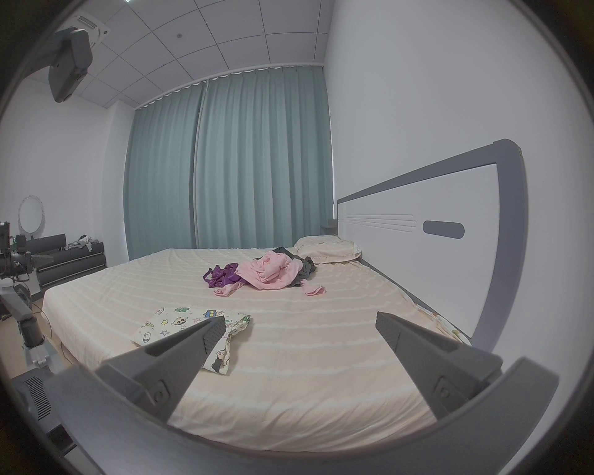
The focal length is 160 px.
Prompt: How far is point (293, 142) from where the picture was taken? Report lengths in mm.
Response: 1729

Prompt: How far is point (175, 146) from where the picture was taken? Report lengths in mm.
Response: 1680

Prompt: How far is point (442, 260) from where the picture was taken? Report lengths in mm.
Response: 346

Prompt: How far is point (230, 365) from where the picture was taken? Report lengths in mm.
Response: 277

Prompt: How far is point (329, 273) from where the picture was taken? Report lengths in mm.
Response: 829

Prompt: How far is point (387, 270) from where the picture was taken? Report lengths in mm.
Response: 666

